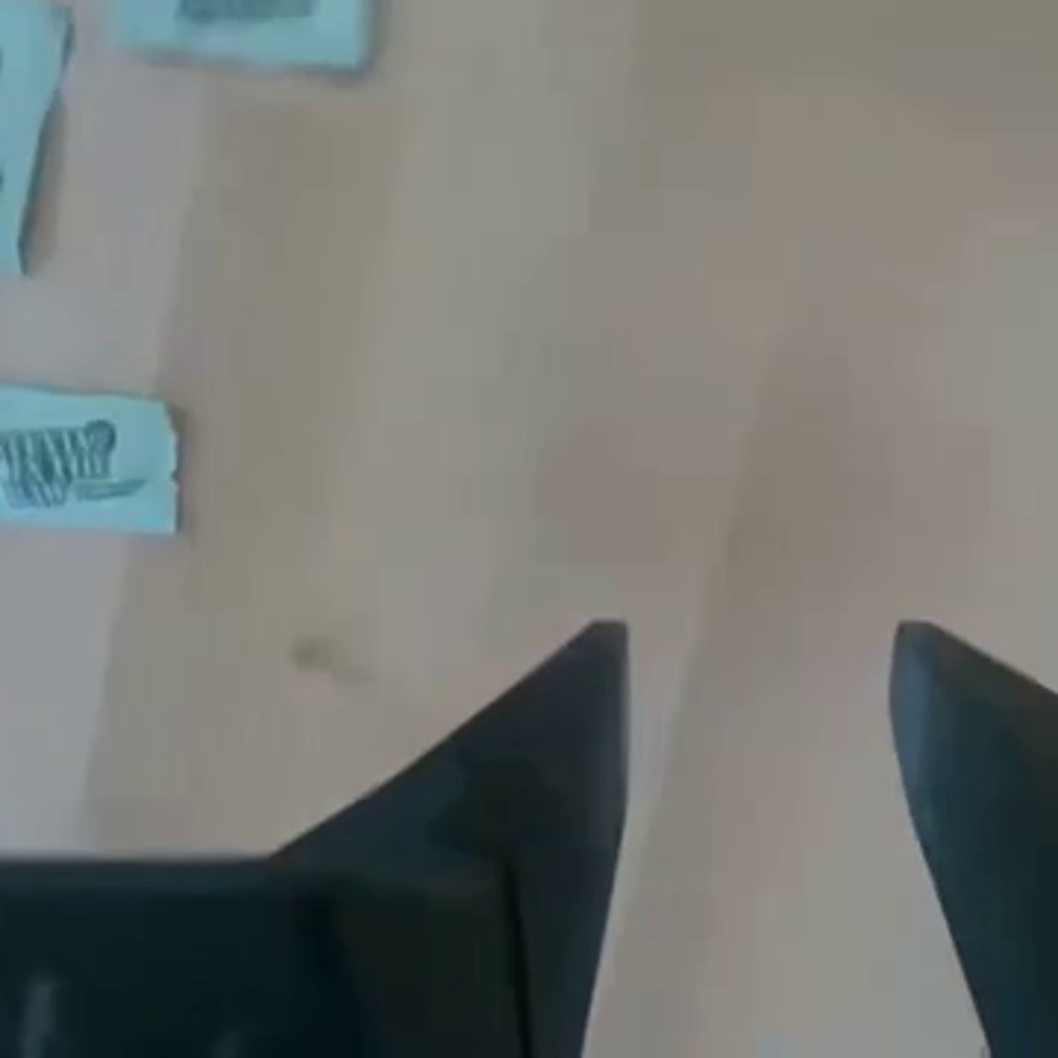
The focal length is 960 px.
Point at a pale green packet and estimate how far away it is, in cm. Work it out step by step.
Location: (57, 456)
Endpoints: (55, 523), (67, 395)
Size in pixels = √((67 - 55)² + (523 - 395)²) = 129 px
True size ≈ 3.1 cm
Depth = focal length × true size / size in pixels = 960 × 3.1 / 129 = 23.1 cm
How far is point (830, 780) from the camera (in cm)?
22.2
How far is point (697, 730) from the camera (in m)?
0.223
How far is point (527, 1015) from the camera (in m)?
0.067
